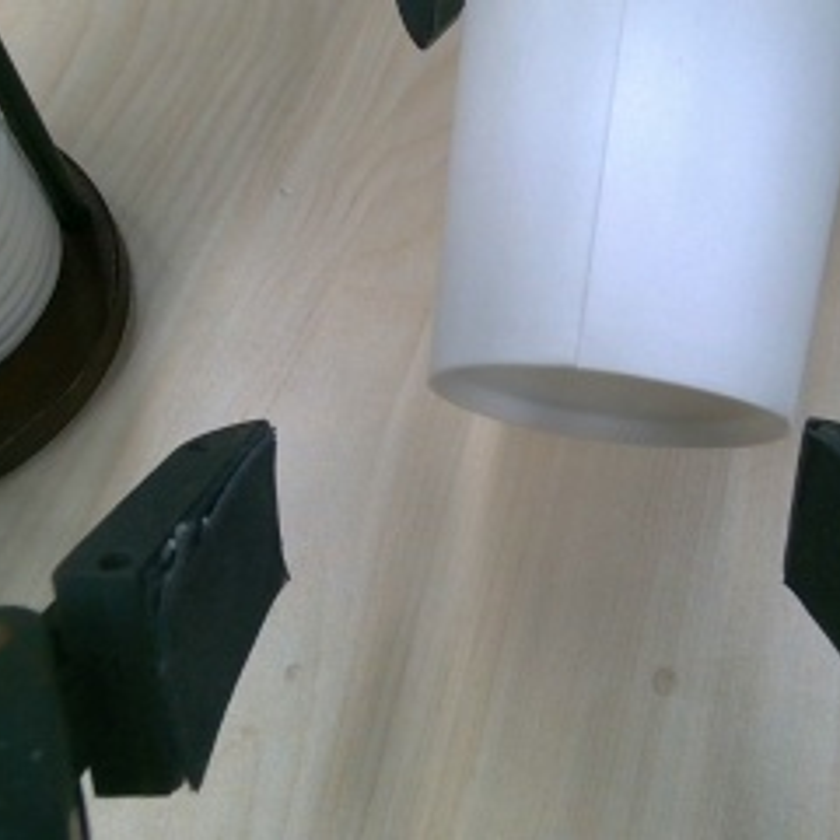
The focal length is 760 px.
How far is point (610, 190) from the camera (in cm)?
9.1
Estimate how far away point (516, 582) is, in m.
0.178
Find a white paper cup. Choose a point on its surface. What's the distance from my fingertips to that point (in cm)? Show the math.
Where the fingertips would meet: at (531, 464), depth ≈ 11.2 cm
White paper cup: at (656, 113), depth ≈ 8.9 cm
Ahead = object depth - fingertip depth = 8.9 - 11.2 = -2.3 cm
Right of the fingertips ≈ 1.3 cm
Down from the fingertips ≈ -4.3 cm
Distance = √(ahead² + right² + down²) = √((-2.3)² + 1.3² + (-4.3)²) = 5.0 cm
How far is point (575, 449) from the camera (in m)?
0.193
